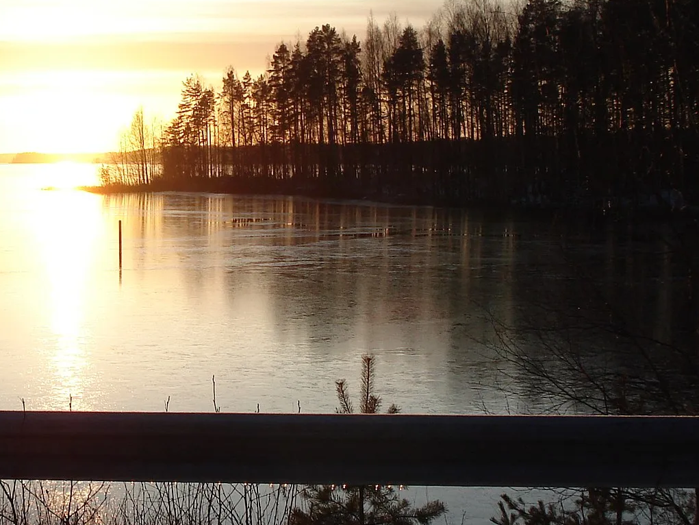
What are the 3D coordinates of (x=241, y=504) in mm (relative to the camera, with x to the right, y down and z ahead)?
(-1111, 2488, 10210)

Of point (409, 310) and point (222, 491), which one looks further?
point (409, 310)

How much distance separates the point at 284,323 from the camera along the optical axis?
26550 mm

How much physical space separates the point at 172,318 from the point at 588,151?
19477 mm

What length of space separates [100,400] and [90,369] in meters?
3.08

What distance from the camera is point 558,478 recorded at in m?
4.54

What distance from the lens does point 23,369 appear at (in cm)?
2014

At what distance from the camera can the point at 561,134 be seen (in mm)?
11846

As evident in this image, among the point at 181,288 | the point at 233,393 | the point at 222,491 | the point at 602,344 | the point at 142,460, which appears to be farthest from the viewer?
the point at 181,288

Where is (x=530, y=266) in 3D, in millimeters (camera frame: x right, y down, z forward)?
(6627, 183, 38473)

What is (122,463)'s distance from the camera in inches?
172

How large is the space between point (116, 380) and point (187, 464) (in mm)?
15480

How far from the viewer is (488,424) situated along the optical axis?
178 inches

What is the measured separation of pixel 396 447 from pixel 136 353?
729 inches

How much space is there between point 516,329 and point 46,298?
49.8ft

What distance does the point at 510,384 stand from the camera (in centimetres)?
1949

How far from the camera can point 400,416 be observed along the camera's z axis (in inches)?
178

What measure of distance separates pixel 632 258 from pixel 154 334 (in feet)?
73.7

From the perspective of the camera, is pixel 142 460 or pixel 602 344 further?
pixel 602 344

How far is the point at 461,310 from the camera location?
28.9 meters

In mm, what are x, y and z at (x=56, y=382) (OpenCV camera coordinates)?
(-5680, 2341, 18917)

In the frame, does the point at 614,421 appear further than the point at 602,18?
No

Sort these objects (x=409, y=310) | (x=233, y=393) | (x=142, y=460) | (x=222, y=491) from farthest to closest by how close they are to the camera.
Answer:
(x=409, y=310)
(x=233, y=393)
(x=222, y=491)
(x=142, y=460)
